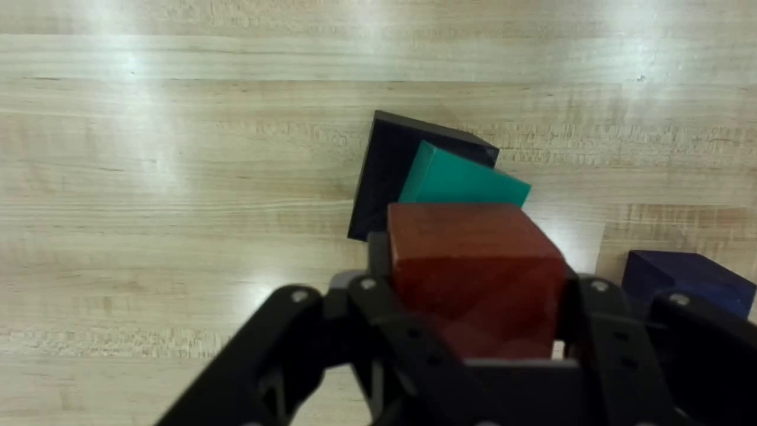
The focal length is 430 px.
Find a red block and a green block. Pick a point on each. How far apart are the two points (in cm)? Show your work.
Red block: at (479, 264), depth ≈ 12.8 cm
Green block: at (447, 179), depth ≈ 18.2 cm
Offset in the image plane ≈ 2.9 cm
Depth offset = 18.2 − 12.8 = 5.4 cm
Distance = √(offset in the image plane² + depth offset²) = √(2.9² + 5.4²) = 6.1 cm
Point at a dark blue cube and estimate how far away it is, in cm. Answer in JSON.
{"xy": [660, 271], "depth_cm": 27.5}
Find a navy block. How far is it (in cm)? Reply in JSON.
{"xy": [398, 132], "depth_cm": 22.0}
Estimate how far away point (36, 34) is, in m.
0.276
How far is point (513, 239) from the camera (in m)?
0.138
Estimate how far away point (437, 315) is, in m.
0.134
